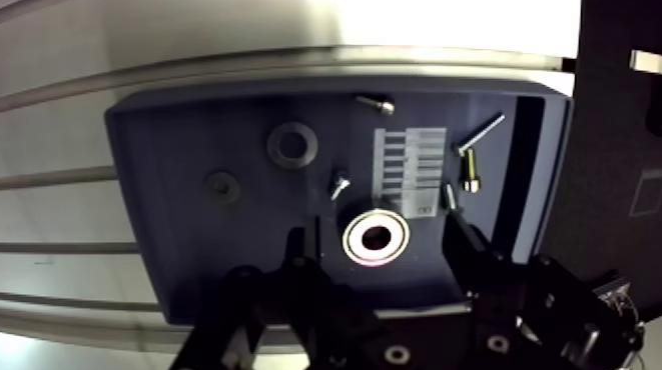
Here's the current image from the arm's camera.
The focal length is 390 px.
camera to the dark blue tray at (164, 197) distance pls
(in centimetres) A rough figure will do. About 18 centimeters from the camera.
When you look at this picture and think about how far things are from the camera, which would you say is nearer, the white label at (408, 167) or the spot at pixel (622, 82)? It's the white label at (408, 167).
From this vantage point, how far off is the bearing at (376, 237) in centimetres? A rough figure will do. Roughly 20 centimeters from the viewpoint.
